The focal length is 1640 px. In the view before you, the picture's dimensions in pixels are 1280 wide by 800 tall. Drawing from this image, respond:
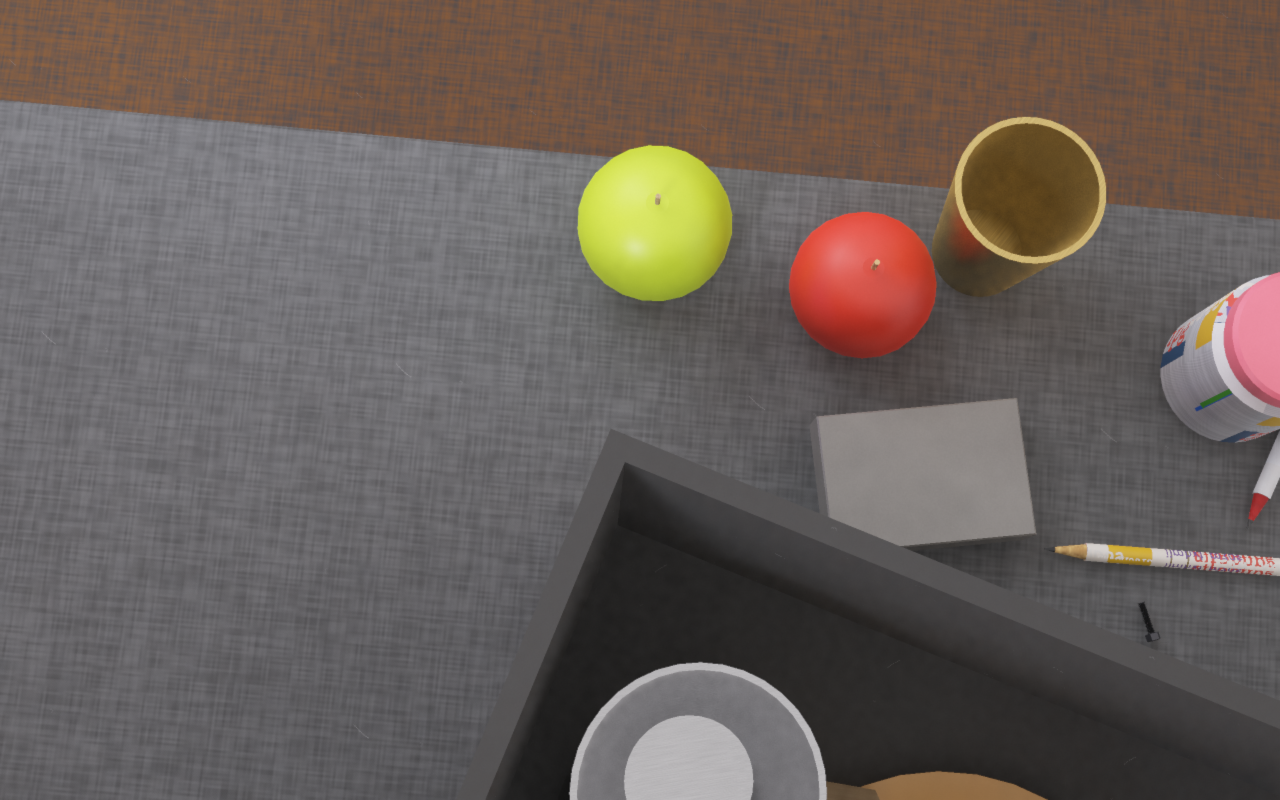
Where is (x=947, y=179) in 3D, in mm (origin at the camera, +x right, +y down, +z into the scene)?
(342, -245, 1824)

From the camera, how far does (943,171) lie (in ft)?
5.99

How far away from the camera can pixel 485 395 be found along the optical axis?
83.0 cm

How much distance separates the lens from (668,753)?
2.366ft

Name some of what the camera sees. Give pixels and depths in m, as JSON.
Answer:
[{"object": "bolt", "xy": [1149, 626], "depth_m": 0.813}]

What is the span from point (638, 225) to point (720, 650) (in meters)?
0.21

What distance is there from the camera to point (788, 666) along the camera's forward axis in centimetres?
80.6

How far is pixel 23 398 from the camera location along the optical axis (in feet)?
2.70

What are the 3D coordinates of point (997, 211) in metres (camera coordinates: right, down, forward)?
(0.185, -0.097, 0.848)

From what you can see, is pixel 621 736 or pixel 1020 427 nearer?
pixel 621 736

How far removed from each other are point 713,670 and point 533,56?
1260 millimetres

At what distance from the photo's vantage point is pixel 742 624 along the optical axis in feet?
2.66

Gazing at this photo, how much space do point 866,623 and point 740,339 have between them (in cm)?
15.7

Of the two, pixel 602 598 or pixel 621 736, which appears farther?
pixel 602 598

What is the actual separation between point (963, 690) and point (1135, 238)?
252 millimetres

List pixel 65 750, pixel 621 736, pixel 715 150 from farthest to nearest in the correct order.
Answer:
pixel 715 150 → pixel 65 750 → pixel 621 736

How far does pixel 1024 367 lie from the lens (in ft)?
2.76

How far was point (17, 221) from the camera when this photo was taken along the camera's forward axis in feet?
2.76
